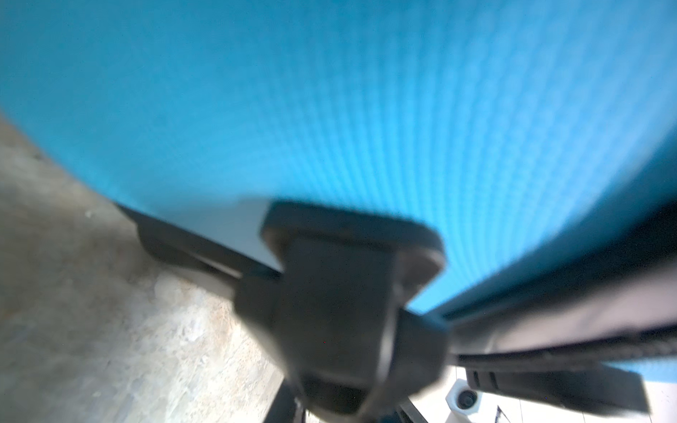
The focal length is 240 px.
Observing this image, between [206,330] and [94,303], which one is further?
[206,330]

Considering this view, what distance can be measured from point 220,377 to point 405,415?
0.108m

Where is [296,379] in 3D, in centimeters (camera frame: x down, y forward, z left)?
(2.7, 4.0, 0.7)

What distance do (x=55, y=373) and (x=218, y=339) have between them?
0.241 ft

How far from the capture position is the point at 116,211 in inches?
2.92

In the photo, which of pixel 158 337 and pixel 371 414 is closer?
pixel 371 414

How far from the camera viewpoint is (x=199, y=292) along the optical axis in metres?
0.112

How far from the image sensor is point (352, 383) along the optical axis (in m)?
0.037

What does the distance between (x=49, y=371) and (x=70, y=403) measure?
0.041 ft

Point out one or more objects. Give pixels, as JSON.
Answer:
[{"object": "luggage", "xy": [330, 108]}]

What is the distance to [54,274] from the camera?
59mm

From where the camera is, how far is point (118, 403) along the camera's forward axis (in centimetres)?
7.5

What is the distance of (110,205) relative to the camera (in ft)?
0.237

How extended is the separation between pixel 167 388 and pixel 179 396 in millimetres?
11

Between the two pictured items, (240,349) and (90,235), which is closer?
(90,235)

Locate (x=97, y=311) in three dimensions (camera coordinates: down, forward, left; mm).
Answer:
(28, 69, 74)

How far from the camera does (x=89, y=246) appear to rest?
6.7 cm

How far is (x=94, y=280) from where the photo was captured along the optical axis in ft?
0.223
